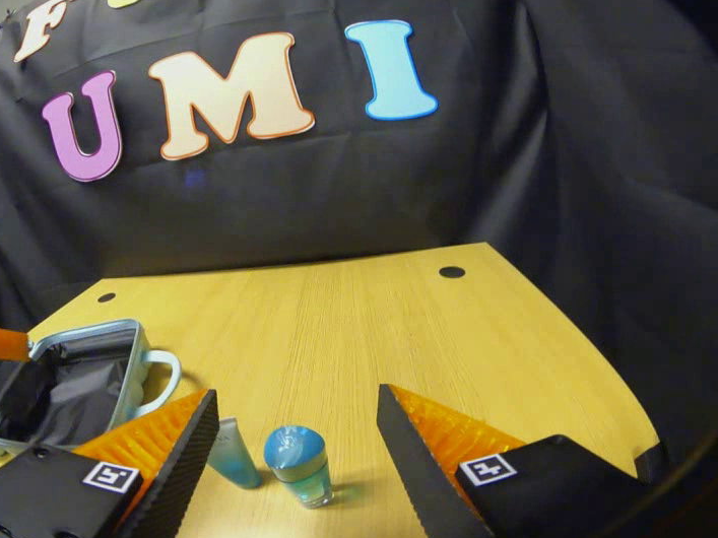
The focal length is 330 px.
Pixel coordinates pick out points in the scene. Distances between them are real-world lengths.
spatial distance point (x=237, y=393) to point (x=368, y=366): 18.8 cm
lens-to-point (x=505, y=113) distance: 71.8 cm
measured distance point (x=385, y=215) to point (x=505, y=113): 46.3 cm
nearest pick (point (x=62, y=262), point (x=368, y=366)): point (x=368, y=366)
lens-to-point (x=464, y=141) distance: 72.6 cm
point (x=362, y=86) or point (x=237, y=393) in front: point (x=237, y=393)
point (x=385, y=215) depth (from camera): 77.8 cm
